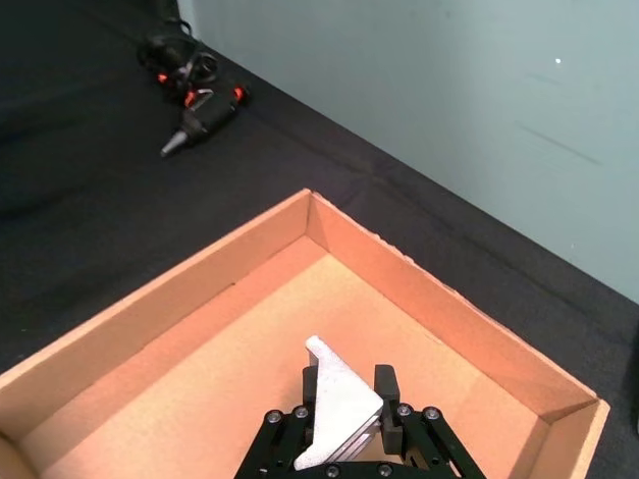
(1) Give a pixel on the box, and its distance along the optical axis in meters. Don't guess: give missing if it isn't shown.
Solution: (197, 290), 0.228 m
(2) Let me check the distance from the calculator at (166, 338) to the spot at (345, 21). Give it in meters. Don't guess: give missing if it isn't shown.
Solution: missing
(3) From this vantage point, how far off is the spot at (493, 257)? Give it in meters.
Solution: 0.301
